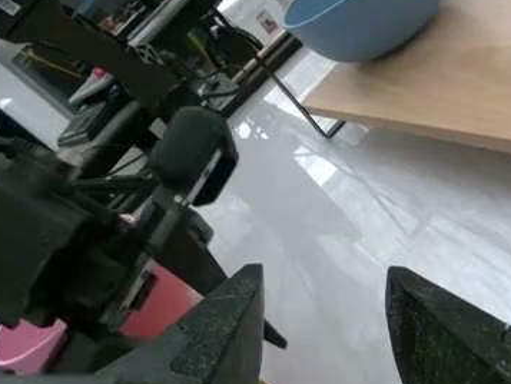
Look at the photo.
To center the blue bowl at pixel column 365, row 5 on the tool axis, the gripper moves 4.8 cm right and 7.4 cm up.
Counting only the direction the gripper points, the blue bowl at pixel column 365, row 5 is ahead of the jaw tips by 26.5 cm.
